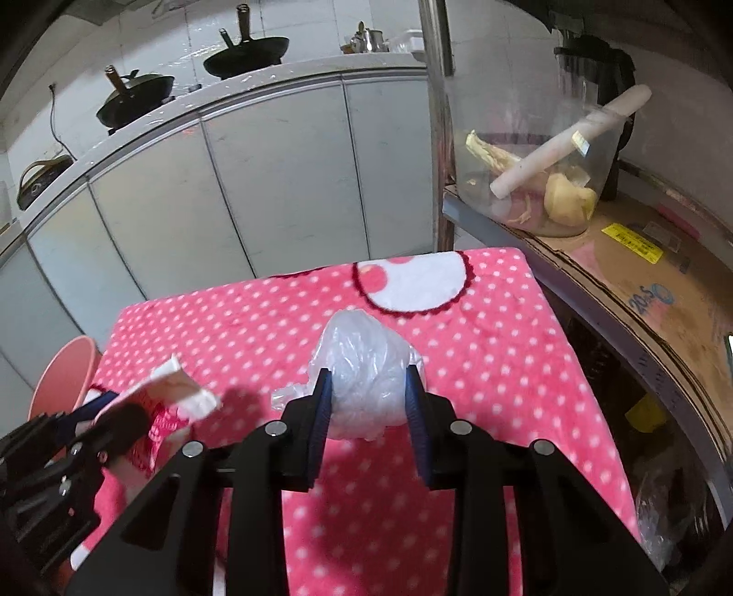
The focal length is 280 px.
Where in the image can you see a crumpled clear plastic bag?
(361, 366)

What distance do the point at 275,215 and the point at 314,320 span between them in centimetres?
63.1

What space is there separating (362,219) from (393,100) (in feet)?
1.324

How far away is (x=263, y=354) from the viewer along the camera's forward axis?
22.9 cm

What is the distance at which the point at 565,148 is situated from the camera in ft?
0.739

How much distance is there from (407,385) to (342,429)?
0.037 m

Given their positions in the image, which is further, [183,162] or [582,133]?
[183,162]

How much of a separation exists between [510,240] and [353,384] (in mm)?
264

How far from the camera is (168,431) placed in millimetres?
108

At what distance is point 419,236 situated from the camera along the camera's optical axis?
1.029 meters

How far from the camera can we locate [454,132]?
0.326 m

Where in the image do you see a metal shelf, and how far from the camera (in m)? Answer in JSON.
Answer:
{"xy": [563, 285], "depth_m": 0.234}

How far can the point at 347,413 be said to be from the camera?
0.113m

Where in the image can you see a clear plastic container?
(536, 151)

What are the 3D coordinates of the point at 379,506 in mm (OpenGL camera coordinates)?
(7, -121, -135)

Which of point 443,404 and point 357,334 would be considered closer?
point 443,404

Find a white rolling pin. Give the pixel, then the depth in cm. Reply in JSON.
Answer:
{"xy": [568, 142], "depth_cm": 21.7}

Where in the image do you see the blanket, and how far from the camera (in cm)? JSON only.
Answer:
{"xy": [481, 366], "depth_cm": 19.6}

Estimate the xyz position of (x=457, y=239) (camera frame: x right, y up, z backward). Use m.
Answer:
(0.154, 0.107, -0.460)

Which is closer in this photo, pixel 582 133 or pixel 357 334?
pixel 357 334

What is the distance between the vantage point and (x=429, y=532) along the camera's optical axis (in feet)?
0.386

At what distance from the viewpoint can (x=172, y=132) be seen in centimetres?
50.0
